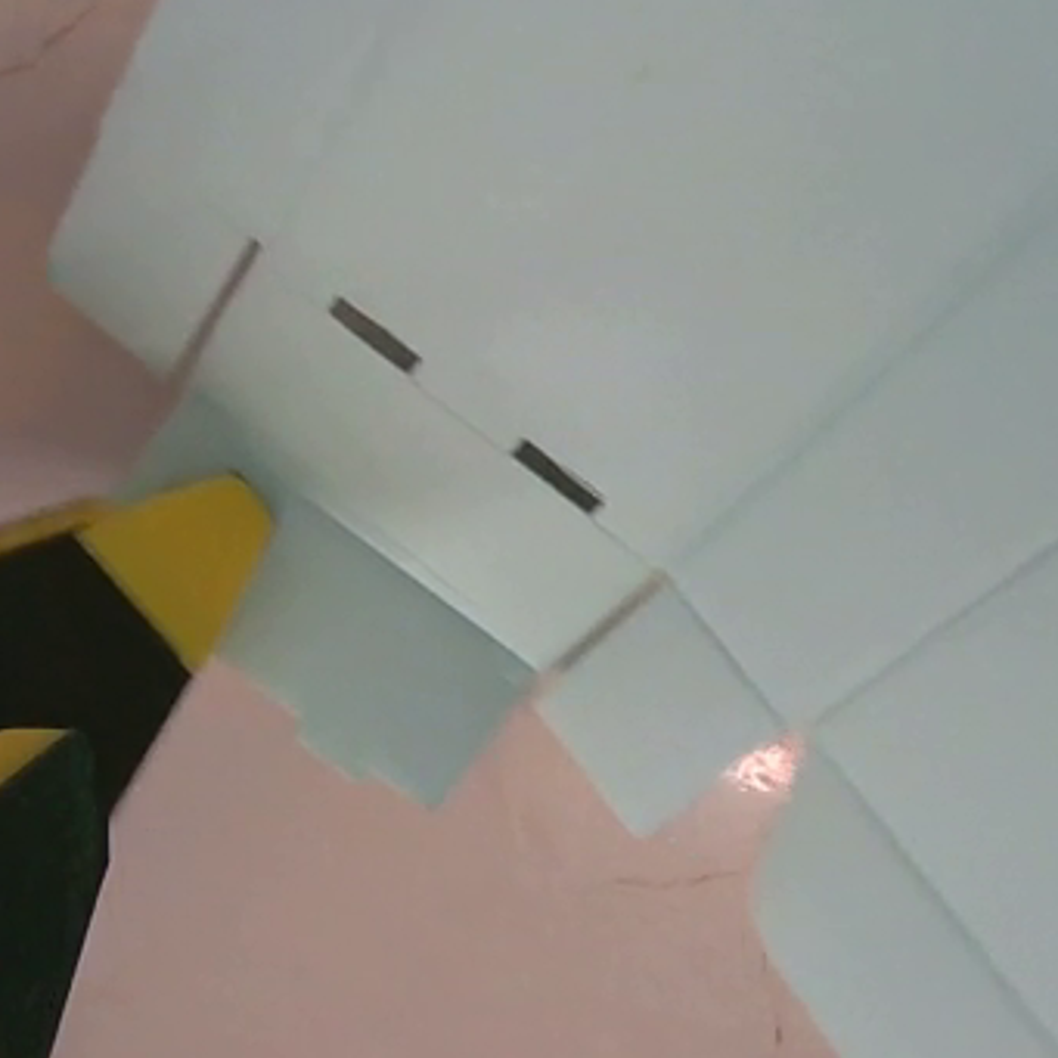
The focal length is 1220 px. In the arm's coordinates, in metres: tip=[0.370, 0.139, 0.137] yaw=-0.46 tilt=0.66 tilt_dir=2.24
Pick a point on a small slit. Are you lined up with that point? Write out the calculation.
Small slit: pixel (525, 451)
Where the gripper would land, going straight down: (1051, 445)
Offset right in the image ~ -0.106 m
Offset up in the image ~ -0.019 m
Image right, in the arm's axes = (cos(yaw), sin(yaw)) = (cos(-0.46), sin(-0.46)) = (0.896, -0.444)
Image up, in the arm's axes = (-sin(yaw), cos(yaw)) = (0.444, 0.896)
Move = offset right * image right + offset up * image up = -0.106 * (0.896, -0.444) + (-0.019) * (0.444, 0.896) = (-0.103, 0.030) m
New position = tip + move = (0.370, 0.139) + (-0.103, 0.030) = (0.267, 0.169) m
Length of the move = sqrt((-0.103)**2 + 0.030**2) = 0.107 m
Lined up (within 0.02 m)? 0.107 >= 0.02, so no
